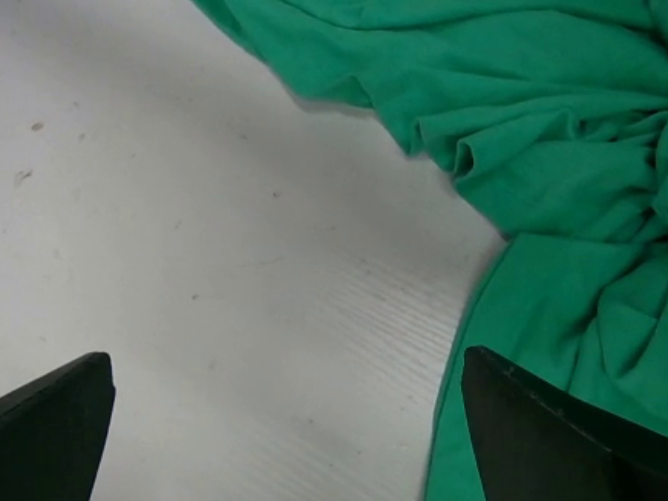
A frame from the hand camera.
<question>Is the spot at pixel (190, 150) or is the spot at pixel (204, 475) the farther one from the camera?</question>
<answer>the spot at pixel (190, 150)</answer>
<question>In this image, is the spot at pixel (140, 233) over 0.13 meters away from the camera?</question>
<answer>yes</answer>
<question>How far apart are the spot at pixel (118, 455) and the spot at pixel (521, 48) in real space, point to point? A rough figure will do.</question>
<answer>0.27 meters</answer>
